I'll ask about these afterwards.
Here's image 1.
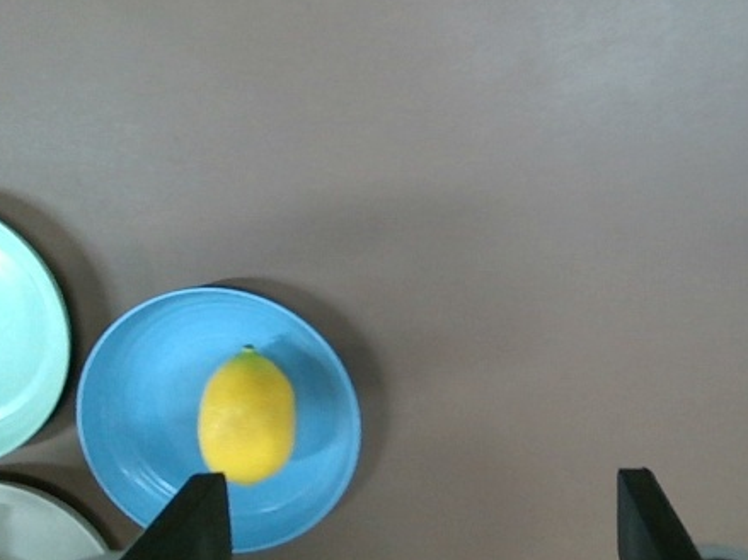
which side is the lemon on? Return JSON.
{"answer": "left"}
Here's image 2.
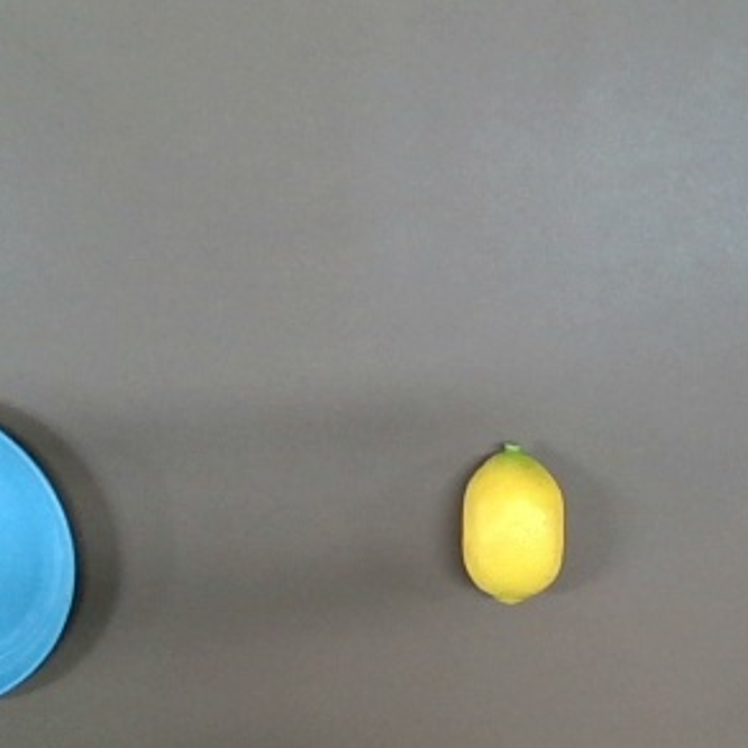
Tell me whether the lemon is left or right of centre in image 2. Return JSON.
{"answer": "right"}
